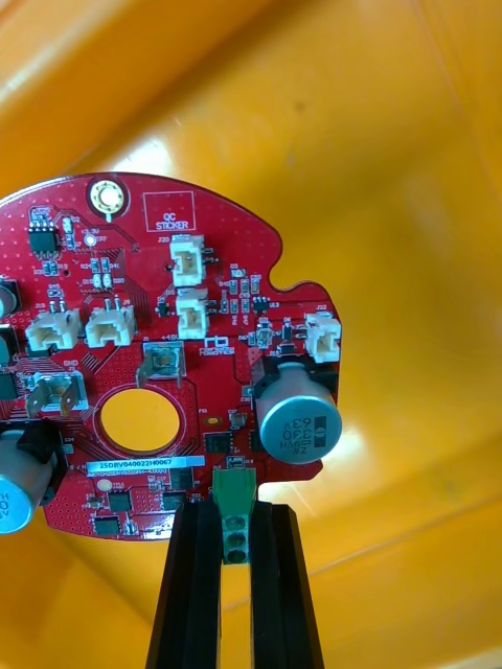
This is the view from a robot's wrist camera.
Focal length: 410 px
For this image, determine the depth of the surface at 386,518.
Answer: 242 millimeters
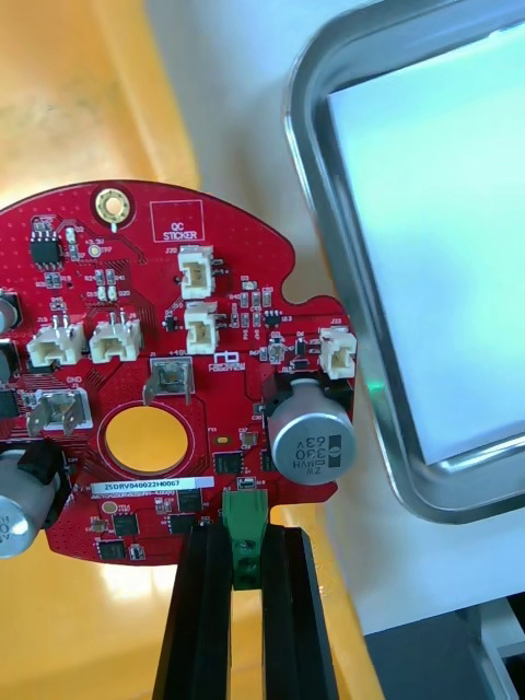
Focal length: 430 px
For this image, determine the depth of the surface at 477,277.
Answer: 230 millimeters
